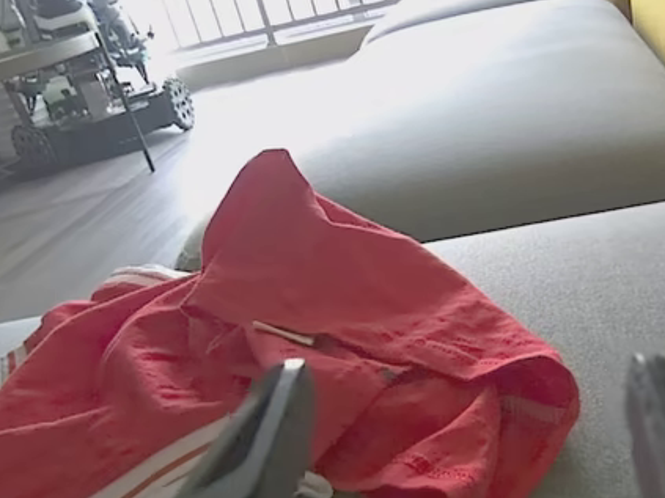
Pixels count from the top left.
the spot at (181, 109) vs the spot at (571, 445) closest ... the spot at (571, 445)
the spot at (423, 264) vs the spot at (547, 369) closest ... the spot at (547, 369)
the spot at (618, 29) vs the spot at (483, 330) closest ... the spot at (483, 330)
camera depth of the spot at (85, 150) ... 111.5 in
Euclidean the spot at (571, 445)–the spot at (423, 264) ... 4.5 in
